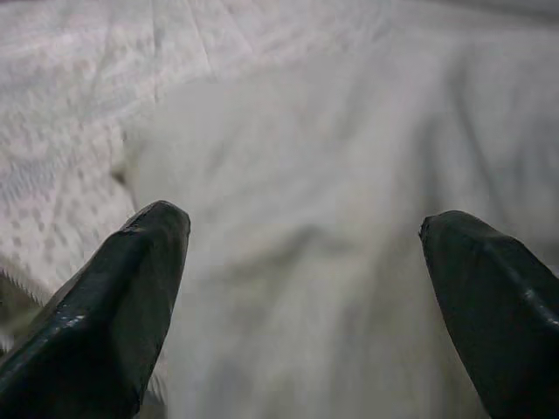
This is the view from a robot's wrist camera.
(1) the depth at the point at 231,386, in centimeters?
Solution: It's roughly 12.3 cm from the lens.
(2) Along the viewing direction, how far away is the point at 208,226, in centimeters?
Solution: 16.8 cm.
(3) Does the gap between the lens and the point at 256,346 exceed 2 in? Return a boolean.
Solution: true
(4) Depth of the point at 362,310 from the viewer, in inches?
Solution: Estimated at 4.7 in.
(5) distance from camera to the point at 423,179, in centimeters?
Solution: I'd say 15.4 cm.
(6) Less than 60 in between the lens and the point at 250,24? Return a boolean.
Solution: true
